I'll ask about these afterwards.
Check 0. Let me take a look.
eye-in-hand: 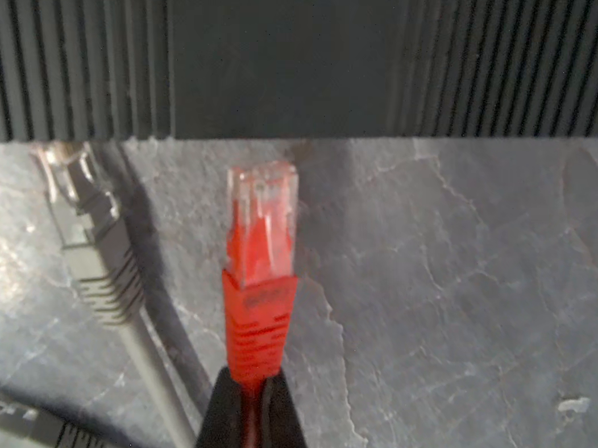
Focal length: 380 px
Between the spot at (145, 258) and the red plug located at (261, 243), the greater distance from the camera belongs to the spot at (145, 258).
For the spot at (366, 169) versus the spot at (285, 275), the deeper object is the spot at (366, 169).
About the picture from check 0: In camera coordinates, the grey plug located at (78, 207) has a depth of 3 inches.
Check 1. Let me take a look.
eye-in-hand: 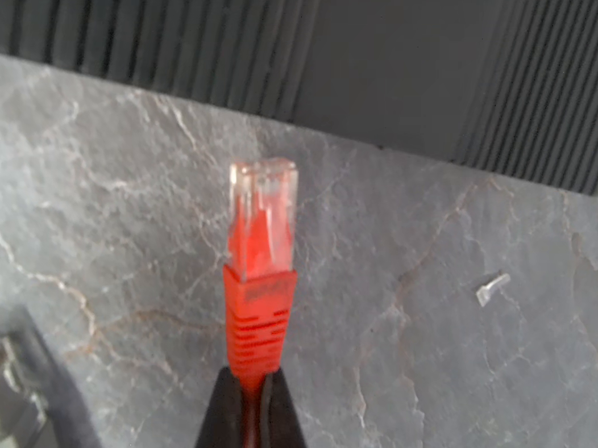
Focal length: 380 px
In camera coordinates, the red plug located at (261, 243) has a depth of 3 inches.
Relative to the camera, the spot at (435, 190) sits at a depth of 5 inches.
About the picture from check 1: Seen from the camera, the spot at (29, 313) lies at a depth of 3 inches.
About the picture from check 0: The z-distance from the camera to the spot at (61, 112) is 2 inches.
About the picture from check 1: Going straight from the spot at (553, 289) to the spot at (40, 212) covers 7 inches.
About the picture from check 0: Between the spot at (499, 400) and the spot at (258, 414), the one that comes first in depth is the spot at (258, 414).
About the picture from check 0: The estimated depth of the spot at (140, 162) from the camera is 3 inches.
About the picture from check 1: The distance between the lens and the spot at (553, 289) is 7 inches.
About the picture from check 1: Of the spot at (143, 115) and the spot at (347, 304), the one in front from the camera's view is the spot at (143, 115).
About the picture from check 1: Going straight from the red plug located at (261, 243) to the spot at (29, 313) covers 2 inches.
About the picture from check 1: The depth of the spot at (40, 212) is 3 inches.
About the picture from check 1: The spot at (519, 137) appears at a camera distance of 4 inches.
